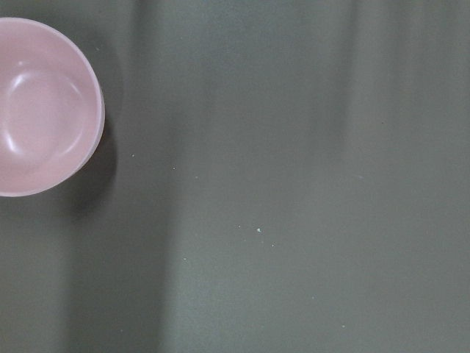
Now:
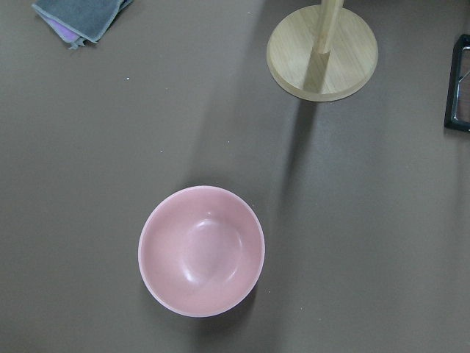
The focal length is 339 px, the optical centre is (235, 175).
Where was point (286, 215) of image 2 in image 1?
[142, 56]
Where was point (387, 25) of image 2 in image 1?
out of view
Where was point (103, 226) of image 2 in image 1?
out of view
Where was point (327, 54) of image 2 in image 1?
out of view
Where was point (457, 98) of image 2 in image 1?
out of view
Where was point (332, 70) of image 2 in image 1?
out of view
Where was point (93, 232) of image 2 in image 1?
out of view
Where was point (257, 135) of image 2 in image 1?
out of view
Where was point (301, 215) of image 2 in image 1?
[163, 53]
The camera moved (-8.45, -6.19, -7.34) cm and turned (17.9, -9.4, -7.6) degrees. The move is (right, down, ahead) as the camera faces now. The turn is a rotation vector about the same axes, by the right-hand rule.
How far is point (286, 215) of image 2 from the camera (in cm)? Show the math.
Same point in image 1: (142, 56)
Lens distortion: small
With the camera's turn undone = (142, 56) rotated by (-17.9, 9.4, 7.6) degrees = (212, 161)
Shift in x = 212 - 286 = -74 px
Pixels from centre = 212 - 235 = -23 px
Depth = (focal length * move right - pixels from centre * move ahead) / shift = (339 * (-8.45) - (-23) * (-7.34)) / (-74) = (-2864.55 - 168.82) / (-74) = -3033.37 / (-74) = 41.0 cm
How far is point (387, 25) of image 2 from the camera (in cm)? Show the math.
Same point in image 1: out of view, so can't triangulate
Depth by eye ≈ 48.0 cm
